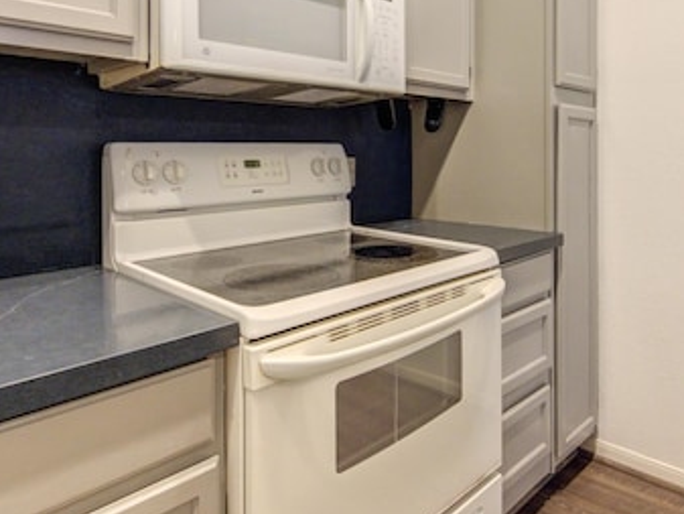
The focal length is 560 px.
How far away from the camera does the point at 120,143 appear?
53.6 inches

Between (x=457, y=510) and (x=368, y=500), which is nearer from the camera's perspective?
(x=368, y=500)

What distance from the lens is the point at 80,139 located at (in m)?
1.34

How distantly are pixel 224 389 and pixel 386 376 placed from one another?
0.35m

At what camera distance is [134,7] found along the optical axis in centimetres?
111

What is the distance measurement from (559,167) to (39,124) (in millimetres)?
1516

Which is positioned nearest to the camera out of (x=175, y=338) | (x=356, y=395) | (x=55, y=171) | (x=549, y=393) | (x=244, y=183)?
(x=175, y=338)

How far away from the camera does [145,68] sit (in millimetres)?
1161

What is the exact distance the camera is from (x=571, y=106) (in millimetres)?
1851

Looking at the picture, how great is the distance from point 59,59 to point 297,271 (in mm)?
730

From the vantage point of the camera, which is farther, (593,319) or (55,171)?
(593,319)

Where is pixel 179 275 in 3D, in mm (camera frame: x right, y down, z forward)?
(-349, 32, 1225)

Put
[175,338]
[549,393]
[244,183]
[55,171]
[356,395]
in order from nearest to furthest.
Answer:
[175,338], [356,395], [55,171], [244,183], [549,393]

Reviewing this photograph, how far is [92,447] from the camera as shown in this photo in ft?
2.69

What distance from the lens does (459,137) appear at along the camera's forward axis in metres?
2.01

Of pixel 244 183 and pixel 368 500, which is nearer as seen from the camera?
pixel 368 500

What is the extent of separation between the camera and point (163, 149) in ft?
4.59

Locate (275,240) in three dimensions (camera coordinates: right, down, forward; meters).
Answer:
(-0.19, -0.06, 1.64)

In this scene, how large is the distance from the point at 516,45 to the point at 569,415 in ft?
4.27

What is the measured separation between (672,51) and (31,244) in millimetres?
2070

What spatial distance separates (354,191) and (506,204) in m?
0.54

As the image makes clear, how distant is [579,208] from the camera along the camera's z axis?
198 centimetres

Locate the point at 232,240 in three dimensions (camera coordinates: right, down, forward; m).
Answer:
(-0.30, -0.05, 1.54)
